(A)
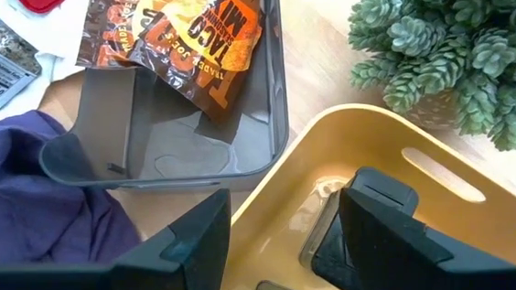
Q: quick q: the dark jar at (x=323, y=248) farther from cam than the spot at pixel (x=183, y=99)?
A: no
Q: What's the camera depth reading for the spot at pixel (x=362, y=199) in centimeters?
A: about 9.2 centimeters
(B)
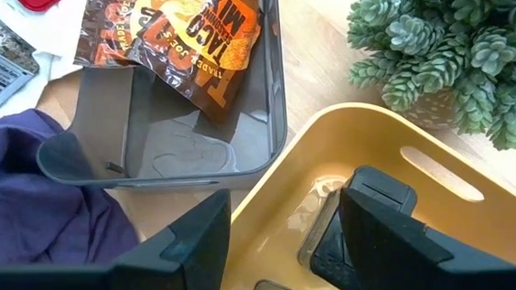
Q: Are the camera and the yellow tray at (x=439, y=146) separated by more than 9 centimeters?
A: yes
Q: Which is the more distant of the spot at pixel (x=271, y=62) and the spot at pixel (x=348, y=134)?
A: the spot at pixel (x=271, y=62)
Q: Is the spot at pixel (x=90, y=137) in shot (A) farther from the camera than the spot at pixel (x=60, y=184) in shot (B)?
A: yes
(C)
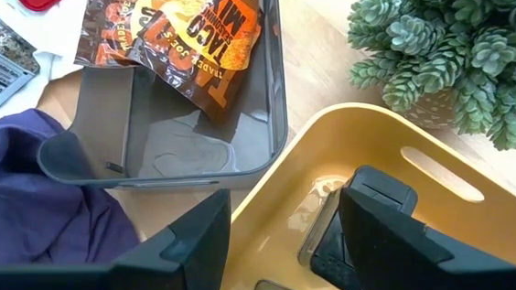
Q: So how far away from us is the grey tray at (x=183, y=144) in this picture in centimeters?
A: about 24.7 centimeters
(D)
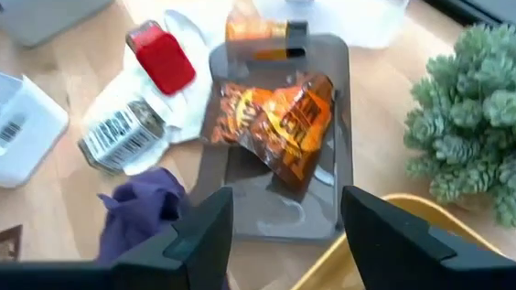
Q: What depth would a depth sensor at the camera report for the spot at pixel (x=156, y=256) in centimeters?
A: about 5.9 centimeters
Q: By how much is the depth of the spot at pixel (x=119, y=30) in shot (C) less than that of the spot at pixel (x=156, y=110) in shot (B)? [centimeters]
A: 3.9 centimeters
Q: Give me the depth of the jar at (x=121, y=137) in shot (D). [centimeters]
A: about 33.4 centimeters
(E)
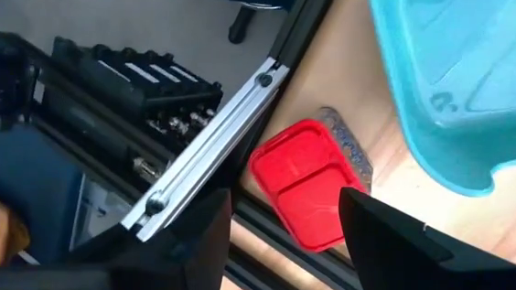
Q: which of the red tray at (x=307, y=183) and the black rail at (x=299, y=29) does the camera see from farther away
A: the black rail
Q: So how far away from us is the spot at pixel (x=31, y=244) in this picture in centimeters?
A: about 82.2 centimeters
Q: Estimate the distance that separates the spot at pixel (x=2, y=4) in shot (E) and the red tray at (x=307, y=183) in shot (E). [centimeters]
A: about 207.7 centimeters
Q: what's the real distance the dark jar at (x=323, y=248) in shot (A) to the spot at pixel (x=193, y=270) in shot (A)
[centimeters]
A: about 8.9 centimeters
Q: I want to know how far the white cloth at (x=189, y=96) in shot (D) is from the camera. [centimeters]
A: about 35.7 centimeters
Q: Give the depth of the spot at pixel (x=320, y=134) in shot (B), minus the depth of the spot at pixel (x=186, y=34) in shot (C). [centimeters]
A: -2.8 centimeters
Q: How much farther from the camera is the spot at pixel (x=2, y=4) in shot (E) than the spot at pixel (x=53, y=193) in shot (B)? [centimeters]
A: 137.5 centimeters
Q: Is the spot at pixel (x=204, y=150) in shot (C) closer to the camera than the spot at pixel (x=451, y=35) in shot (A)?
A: no
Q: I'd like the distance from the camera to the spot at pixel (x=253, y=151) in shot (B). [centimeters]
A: about 24.1 centimeters
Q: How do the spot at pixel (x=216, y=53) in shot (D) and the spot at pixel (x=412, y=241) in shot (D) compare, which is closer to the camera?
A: the spot at pixel (x=412, y=241) in shot (D)
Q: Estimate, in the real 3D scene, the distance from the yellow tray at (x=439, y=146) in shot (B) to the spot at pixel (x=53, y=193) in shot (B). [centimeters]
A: about 21.3 centimeters
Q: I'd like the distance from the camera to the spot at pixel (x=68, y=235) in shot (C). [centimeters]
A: about 19.3 centimeters
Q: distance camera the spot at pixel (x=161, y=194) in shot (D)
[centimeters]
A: about 23.2 centimeters
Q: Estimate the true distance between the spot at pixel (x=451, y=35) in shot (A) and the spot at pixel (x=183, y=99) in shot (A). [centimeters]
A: about 19.8 centimeters
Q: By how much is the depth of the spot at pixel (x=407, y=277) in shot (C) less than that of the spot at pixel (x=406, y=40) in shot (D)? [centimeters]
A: 30.9 centimeters
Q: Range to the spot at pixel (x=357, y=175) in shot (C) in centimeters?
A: about 14.4 centimeters
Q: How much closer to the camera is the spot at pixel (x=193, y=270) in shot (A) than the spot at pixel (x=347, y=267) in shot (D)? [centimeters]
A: 20.9 centimeters
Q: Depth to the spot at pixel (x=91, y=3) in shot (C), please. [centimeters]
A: about 21.9 centimeters
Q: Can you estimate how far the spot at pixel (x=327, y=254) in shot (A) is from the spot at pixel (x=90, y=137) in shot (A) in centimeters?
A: about 17.6 centimeters
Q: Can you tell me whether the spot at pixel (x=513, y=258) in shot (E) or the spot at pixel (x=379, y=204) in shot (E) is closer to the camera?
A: the spot at pixel (x=379, y=204) in shot (E)
